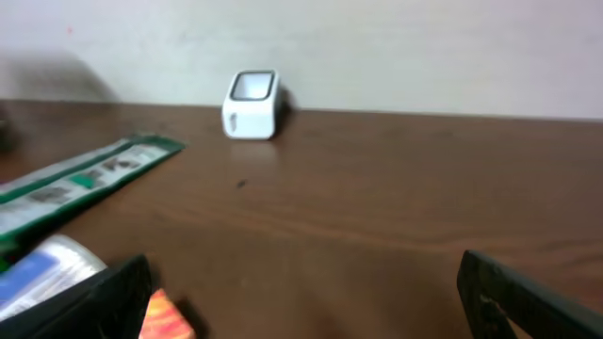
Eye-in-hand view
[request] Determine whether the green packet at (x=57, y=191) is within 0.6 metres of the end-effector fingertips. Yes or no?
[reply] Yes
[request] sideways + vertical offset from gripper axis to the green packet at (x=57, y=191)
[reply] Left 0.312 metres, down 0.118 metres
